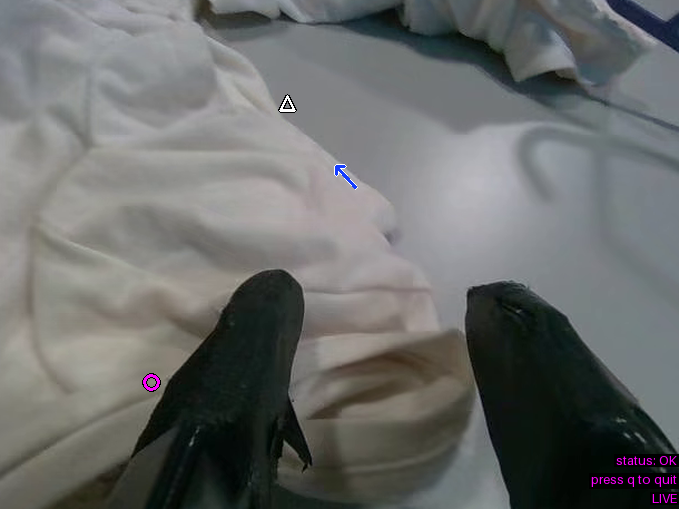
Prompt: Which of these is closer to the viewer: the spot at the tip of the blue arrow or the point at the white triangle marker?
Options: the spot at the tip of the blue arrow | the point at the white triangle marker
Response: the spot at the tip of the blue arrow

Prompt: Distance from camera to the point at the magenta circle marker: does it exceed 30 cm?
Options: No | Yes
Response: No

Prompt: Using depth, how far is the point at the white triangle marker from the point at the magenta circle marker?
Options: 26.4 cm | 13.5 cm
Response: 13.5 cm

